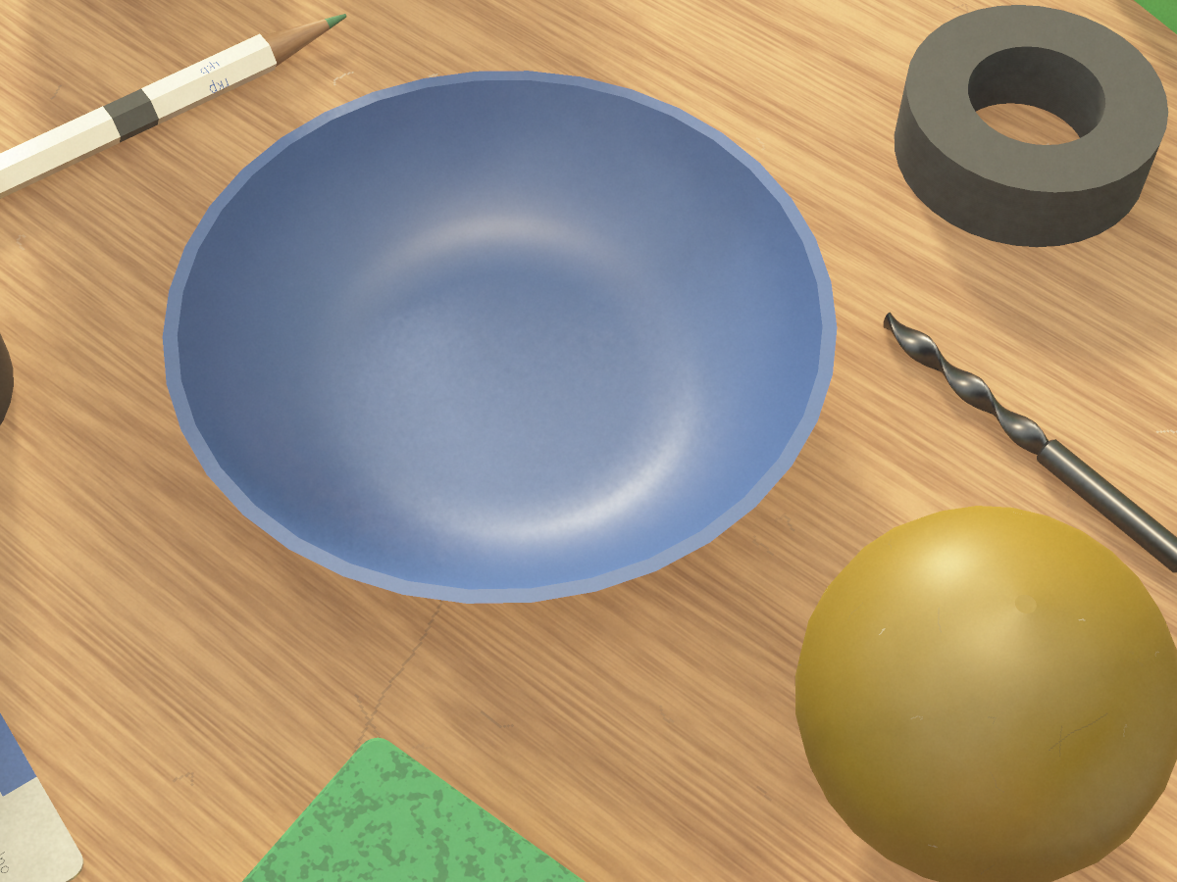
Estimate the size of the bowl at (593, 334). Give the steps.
Physical span ≈ 13.7 cm
Edges: (163, 344), (835, 329)
Span in the image = √((835 - 163)² + (344 - 329)²) = 672 px
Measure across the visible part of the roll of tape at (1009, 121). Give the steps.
Physical span ≈ 5.9 cm
Edges: (902, 97), (1155, 154)
Span in the image = √((1155 - 902)² + (154 - 97)²) = 259 px
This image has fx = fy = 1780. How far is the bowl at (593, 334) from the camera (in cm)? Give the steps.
Depth = focal length × physical span / span in the image = 1780 × 13.7 / 672 = 36.3 cm
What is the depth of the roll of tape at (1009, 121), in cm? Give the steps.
Depth = focal length × physical span / span in the image = 1780 × 5.9 / 259 = 40.5 cm
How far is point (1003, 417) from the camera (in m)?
0.38
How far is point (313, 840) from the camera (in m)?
0.29
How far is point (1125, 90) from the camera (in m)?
0.42
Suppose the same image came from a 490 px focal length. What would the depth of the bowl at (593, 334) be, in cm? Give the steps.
Depth = focal length × physical span / span in the image = 490 × 13.7 / 672 = 10.0 cm
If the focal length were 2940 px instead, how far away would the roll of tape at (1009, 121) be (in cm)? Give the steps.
Depth = focal length × physical span / span in the image = 2940 × 5.9 / 259 = 67.0 cm
